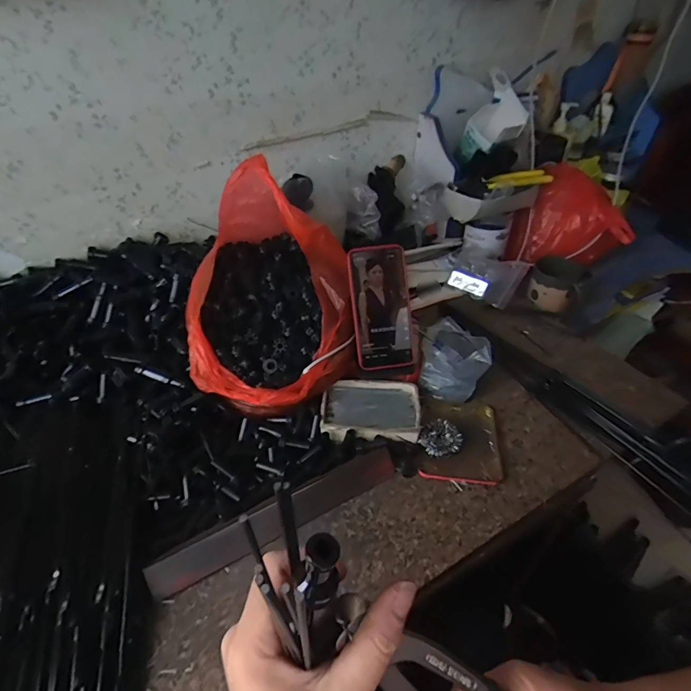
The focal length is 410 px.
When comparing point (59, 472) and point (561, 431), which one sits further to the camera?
point (561, 431)

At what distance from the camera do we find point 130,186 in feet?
2.220

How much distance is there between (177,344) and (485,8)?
0.822 meters

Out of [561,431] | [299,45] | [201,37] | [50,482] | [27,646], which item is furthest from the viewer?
[299,45]

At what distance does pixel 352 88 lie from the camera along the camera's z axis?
0.755 meters

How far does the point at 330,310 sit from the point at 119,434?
0.984 ft

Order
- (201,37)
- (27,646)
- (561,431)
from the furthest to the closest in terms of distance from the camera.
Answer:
(201,37), (561,431), (27,646)

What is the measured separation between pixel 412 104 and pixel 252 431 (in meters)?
0.727

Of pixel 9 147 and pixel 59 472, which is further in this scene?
pixel 9 147

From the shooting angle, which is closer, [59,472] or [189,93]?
[59,472]

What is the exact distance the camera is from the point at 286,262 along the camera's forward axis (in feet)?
1.931

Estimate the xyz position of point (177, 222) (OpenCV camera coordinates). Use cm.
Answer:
(-30.3, -22.2, 74.3)

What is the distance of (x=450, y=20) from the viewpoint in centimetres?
77.0

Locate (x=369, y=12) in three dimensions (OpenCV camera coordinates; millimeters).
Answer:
(42, -577, 714)

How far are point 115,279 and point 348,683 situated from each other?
2.172 ft

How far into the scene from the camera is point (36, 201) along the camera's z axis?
62.5 centimetres

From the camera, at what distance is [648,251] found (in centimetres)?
106.8

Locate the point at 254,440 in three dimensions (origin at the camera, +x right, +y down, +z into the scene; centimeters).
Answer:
(-11.3, 11.8, 51.1)

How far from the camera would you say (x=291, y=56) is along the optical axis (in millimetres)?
684

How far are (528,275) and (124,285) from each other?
712 mm

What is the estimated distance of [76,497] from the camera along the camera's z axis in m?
0.442

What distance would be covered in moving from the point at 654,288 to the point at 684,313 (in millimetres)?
173

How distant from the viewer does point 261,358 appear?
21.40 inches
